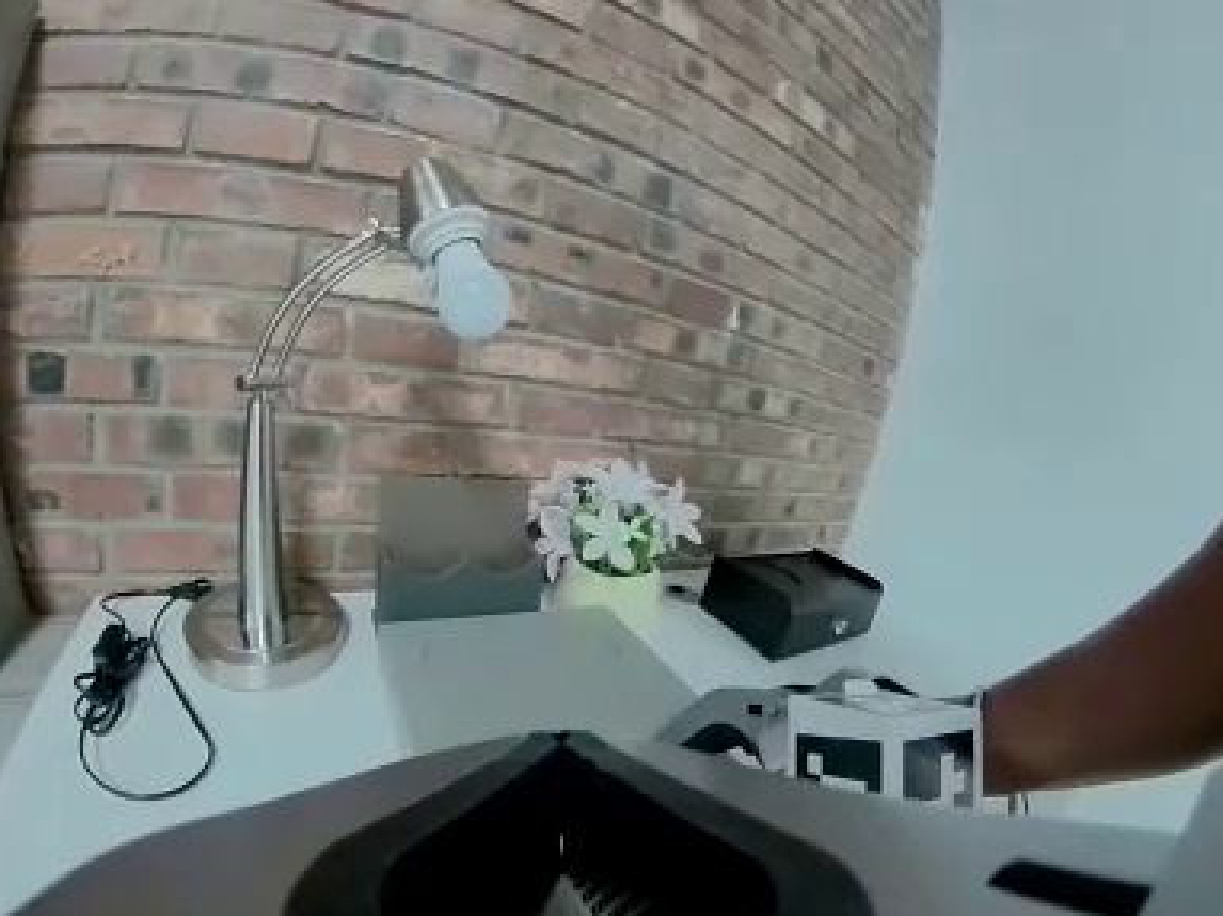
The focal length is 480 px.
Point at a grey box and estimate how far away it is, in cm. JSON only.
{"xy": [456, 555], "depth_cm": 48.7}
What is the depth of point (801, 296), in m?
0.693
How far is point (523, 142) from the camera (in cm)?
44.4
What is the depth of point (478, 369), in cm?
51.6
